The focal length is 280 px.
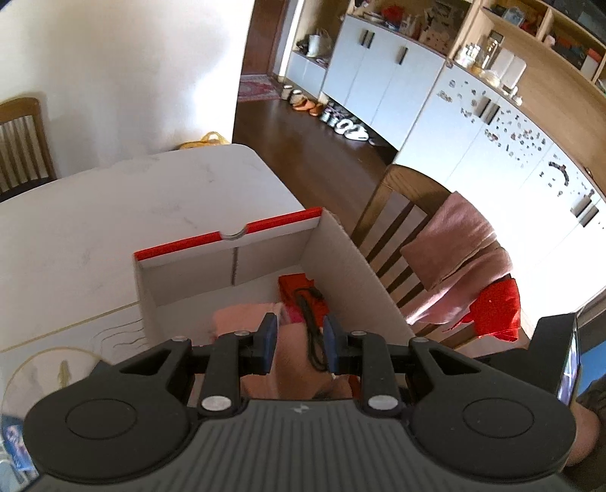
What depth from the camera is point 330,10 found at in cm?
195.0

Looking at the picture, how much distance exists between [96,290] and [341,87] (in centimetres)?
235.7

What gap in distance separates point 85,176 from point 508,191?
1850 mm

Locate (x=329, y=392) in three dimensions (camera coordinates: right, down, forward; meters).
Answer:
(0.027, 0.129, 0.239)

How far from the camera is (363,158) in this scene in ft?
6.716

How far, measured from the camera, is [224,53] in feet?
2.998

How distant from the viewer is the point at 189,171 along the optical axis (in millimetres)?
450

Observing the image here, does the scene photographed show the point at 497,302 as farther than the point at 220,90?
No

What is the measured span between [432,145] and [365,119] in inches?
24.67

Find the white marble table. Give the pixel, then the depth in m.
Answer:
(113, 211), 0.364 m

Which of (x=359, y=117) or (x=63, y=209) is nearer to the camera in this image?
(x=63, y=209)

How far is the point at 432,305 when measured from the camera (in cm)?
60.8

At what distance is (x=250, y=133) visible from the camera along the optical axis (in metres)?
1.898

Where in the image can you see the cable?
(311, 314)

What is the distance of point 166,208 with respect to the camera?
393 millimetres

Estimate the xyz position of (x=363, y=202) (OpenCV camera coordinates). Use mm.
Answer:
(393, -311, 1710)

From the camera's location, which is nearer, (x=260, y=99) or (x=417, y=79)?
(x=417, y=79)

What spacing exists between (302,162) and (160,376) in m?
1.863

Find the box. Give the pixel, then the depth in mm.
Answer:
[341,257], 306 mm

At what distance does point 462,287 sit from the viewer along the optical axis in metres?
0.534
